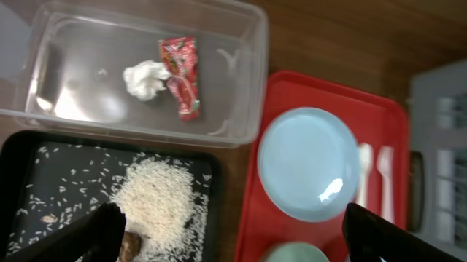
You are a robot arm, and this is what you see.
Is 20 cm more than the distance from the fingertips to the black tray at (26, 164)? no
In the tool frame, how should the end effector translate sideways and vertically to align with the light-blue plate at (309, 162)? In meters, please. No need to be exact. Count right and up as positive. 0.13, -0.15
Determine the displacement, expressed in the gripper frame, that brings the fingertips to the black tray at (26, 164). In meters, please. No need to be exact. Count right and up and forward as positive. -0.27, -0.10, 0.19
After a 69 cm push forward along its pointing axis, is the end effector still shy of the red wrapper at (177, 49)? no
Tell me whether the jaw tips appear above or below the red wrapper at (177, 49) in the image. below
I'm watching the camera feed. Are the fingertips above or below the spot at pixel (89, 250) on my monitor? above
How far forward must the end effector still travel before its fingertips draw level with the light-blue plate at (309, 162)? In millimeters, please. 266
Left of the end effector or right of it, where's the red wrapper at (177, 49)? left
